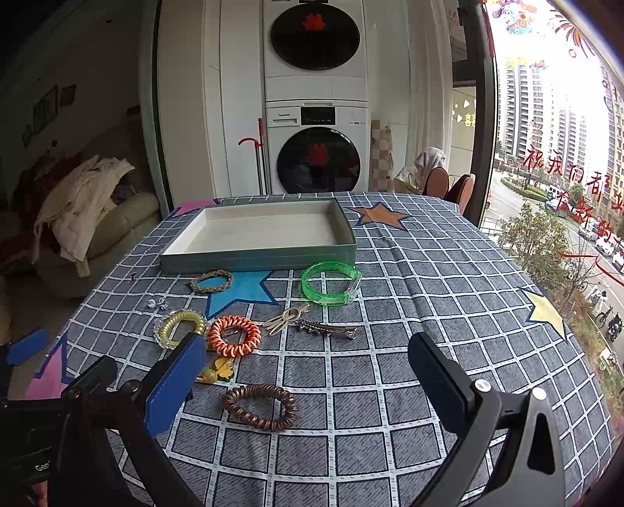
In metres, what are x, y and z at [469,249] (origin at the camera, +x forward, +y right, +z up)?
(0.364, 0.300, 0.031)

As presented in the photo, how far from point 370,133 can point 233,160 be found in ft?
2.77

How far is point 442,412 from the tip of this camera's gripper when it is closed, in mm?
82

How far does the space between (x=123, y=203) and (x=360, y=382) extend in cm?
129.6

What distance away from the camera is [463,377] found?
0.07 meters

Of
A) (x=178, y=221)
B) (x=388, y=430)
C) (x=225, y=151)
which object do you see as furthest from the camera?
(x=225, y=151)

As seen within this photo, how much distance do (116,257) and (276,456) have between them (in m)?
1.17

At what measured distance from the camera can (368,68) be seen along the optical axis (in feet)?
3.53

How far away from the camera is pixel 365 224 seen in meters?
0.45

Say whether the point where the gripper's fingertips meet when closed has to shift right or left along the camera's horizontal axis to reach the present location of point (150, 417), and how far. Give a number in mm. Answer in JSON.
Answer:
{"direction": "left", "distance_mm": 49}

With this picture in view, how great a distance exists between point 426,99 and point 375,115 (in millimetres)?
400

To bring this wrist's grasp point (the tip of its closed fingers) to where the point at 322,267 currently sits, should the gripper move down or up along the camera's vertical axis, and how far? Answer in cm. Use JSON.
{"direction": "up", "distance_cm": 3.5}

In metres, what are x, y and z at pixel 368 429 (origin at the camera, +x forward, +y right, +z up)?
(0.149, 0.049, -0.125)

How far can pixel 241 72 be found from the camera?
100.8 cm

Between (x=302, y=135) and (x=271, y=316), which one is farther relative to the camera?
(x=302, y=135)

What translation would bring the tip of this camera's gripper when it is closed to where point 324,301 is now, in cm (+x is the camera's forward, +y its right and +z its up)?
(13.8, 2.0, -0.3)

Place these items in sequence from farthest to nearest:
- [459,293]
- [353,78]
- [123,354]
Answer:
[353,78], [459,293], [123,354]

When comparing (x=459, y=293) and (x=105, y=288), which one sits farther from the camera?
(x=105, y=288)

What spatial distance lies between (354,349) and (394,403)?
6.8cm

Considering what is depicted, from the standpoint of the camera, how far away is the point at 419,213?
0.51 m

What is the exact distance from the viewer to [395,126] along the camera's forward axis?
130.6cm

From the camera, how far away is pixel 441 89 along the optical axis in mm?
809

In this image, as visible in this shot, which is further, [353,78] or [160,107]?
[353,78]

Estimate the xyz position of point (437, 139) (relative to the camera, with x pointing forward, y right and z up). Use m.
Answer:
(0.987, 0.689, 0.665)

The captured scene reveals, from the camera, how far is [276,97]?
3.585 ft

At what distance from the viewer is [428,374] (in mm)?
80

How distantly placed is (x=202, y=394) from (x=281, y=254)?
0.20 m
